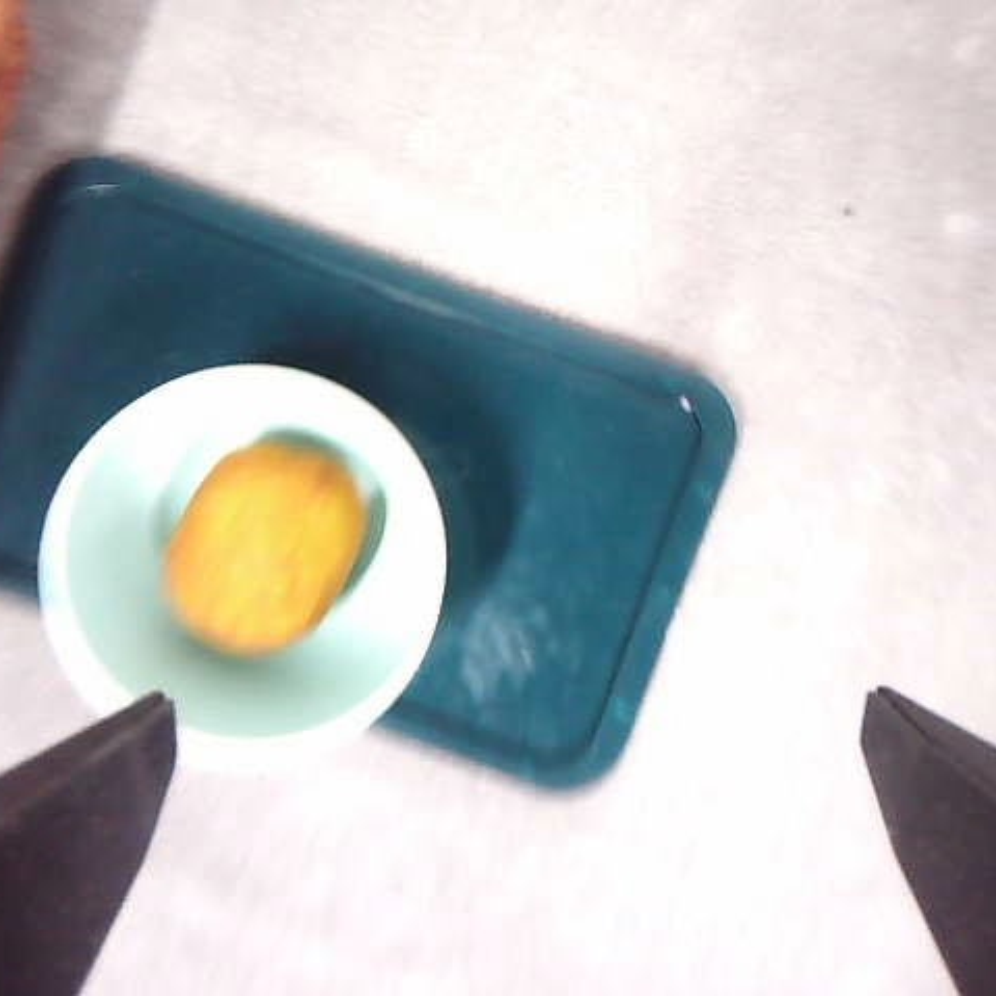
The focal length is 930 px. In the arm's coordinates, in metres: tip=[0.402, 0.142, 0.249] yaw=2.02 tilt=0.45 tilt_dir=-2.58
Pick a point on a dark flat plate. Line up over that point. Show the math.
Dark flat plate: pixel (546, 478)
Going straight down, the gripper lands at: (549, 625)
Offset right in the picture ~ -0.002 m
Offset up in the picture ~ 0.053 m
Picture right, in the arm's axes = (cos(yaw), sin(yaw)) = (cos(2.02), sin(2.02)) = (-0.434, 0.901)
Picture up, in the arm's axes = (-sin(yaw), cos(yaw)) = (-0.901, -0.434)
Move = offset right * picture right + offset up * picture up = -0.002 * (-0.434, 0.901) + 0.053 * (-0.901, -0.434) = (-0.047, -0.025) m
Goal = tip + move = (0.402, 0.142) + (-0.047, -0.025) = (0.355, 0.117) m
Distance to move = sqrt((-0.047)**2 + (-0.025)**2) = 0.053 m
Lined up before moving (within 0.02 m)? 0.053 >= 0.02, so no
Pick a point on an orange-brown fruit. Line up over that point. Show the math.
Orange-brown fruit: pixel (264, 544)
Going straight down, the gripper lands at: (549, 625)
Offset right in the picture ~ -0.089 m
Offset up in the picture ~ 0.026 m
Picture right, in the arm's axes = (cos(yaw), sin(yaw)) = (cos(2.02), sin(2.02)) = (-0.434, 0.901)
Picture up, in the arm's axes = (-sin(yaw), cos(yaw)) = (-0.901, -0.434)
Move = offset right * picture right + offset up * picture up = -0.089 * (-0.434, 0.901) + 0.026 * (-0.901, -0.434) = (0.015, -0.091) m
Goal = tip + move = (0.402, 0.142) + (0.015, -0.091) = (0.417, 0.051) m
Distance to move = sqrt(0.015**2 + (-0.091)**2) = 0.092 m
Lined up before moving (within 0.02 m)? 0.092 >= 0.02, so no
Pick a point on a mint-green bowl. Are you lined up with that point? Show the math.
Mint-green bowl: pixel (108, 623)
Going straight down, the gripper lands at: (549, 625)
Offset right in the picture ~ -0.139 m
Offset up in the picture ~ 0.002 m
Picture right, in the arm's axes = (cos(yaw), sin(yaw)) = (cos(2.02), sin(2.02)) = (-0.434, 0.901)
Picture up, in the arm's axes = (-sin(yaw), cos(yaw)) = (-0.901, -0.434)
Move = offset right * picture right + offset up * picture up = -0.139 * (-0.434, 0.901) + 0.002 * (-0.901, -0.434) = (0.059, -0.126) m
Goal = tip + move = (0.402, 0.142) + (0.059, -0.126) = (0.461, 0.016) m
Distance to move = sqrt(0.059**2 + (-0.126)**2) = 0.139 m
Lined up (within 0.02 m)? 0.139 >= 0.02, so no
